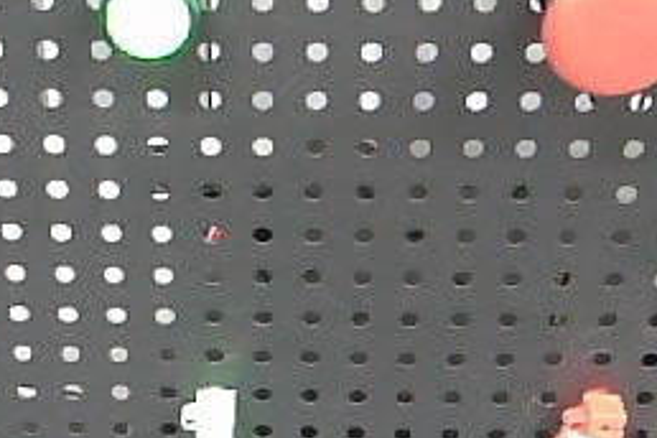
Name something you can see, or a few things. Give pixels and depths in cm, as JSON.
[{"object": "green illuminated push button", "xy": [151, 11], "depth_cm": 34.5}, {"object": "black perforated pegboard panel", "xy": [92, 115], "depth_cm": 37.5}]
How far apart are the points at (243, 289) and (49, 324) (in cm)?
6.5
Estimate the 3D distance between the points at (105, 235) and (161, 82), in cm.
5.6
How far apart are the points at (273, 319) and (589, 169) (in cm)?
11.1
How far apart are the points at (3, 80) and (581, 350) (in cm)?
20.4
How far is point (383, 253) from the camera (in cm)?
39.3
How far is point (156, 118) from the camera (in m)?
0.375
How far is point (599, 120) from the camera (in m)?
0.370
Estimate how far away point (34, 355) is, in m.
0.415
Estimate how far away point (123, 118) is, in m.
0.375
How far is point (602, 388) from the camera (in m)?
0.415
